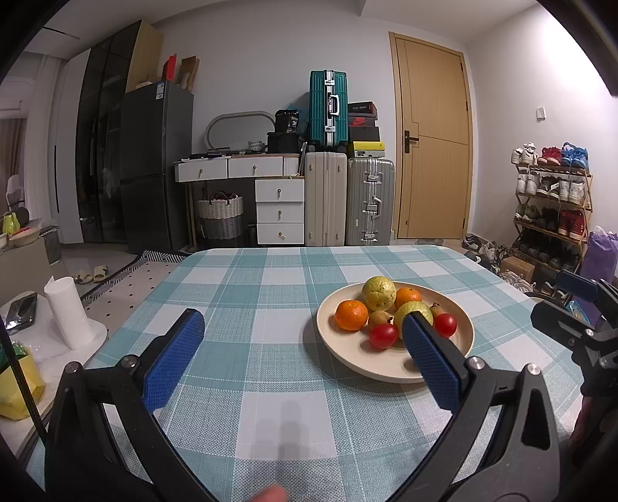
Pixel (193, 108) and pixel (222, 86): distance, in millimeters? Straight line: 376 millimeters.
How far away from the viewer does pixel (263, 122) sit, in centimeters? It's about 202.8 centimeters away.
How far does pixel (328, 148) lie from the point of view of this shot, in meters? Roughly 1.753 meters.
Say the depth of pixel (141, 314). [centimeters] Approximately 30.7 centimeters.
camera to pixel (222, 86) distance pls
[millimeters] I'd estimate 1915 millimeters.
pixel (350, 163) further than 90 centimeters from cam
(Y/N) Y.
